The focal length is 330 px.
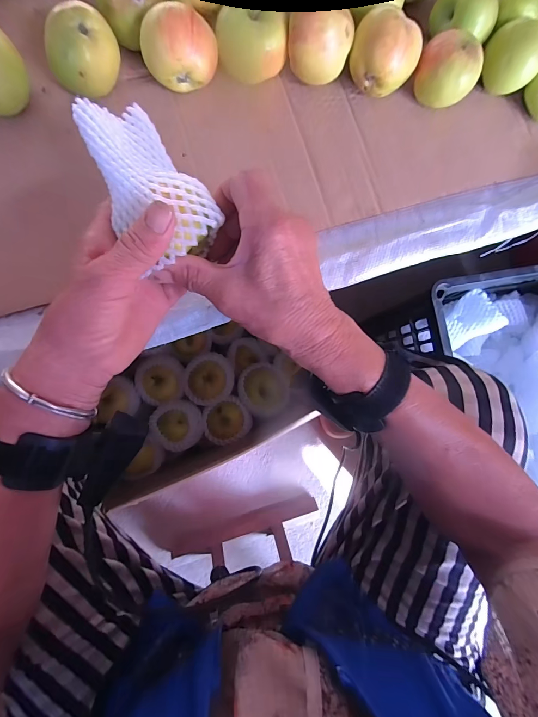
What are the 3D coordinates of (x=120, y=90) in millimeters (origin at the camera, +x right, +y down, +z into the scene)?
(-147, -266, 328)

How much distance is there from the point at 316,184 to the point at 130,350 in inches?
9.72

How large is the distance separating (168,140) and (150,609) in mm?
453

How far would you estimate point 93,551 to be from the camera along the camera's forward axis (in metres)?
0.30

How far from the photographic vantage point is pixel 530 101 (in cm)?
36.5

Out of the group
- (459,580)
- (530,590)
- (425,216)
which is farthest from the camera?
(425,216)

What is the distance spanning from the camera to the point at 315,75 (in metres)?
0.32

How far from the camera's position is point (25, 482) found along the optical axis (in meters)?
0.21

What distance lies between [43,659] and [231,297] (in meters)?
0.32

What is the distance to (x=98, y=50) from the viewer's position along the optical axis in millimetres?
288

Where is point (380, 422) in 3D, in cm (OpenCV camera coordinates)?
(7.9, 4.5, 23.5)

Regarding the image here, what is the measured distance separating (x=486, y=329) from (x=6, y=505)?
0.61 meters

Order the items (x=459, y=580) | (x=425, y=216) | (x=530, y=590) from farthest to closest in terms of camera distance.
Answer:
1. (x=425, y=216)
2. (x=459, y=580)
3. (x=530, y=590)

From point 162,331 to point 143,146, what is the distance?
14.9 centimetres

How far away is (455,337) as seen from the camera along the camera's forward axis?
0.54 meters

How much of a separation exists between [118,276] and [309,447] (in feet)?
2.02

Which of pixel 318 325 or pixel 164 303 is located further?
pixel 164 303

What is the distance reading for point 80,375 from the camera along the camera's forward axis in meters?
0.21

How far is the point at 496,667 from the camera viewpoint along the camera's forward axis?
0.656ft

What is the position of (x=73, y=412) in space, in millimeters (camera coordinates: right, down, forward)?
(-131, 36, 221)

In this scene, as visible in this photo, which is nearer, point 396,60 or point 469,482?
point 469,482

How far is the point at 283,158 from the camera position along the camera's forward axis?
340 mm
